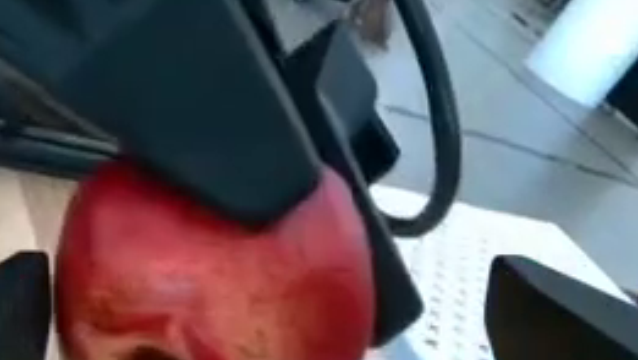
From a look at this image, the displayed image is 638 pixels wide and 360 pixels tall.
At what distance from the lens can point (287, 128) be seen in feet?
0.306

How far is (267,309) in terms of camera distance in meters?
0.094

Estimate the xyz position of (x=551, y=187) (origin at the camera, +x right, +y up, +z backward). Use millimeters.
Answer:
(1125, -33, -4142)

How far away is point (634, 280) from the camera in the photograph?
3618 millimetres

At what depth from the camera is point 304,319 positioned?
96 mm

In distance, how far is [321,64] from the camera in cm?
15.7

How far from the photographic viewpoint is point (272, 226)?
0.316 feet

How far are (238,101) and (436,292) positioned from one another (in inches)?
10.03

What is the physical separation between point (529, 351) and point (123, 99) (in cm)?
5.8

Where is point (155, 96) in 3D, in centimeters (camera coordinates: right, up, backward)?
(-2.1, 1.0, -9.6)

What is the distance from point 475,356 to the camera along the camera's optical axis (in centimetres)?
31.6

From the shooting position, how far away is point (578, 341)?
0.295ft

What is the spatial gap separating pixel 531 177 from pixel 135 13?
13.514ft

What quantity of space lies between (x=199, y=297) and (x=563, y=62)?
553.8cm

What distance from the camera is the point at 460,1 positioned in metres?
5.480

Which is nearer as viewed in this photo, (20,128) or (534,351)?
(534,351)

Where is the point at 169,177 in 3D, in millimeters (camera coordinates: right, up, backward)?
(-18, 0, -95)

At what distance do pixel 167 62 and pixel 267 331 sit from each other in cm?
3.5

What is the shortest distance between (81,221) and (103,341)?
1.5 cm

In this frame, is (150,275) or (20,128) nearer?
(150,275)
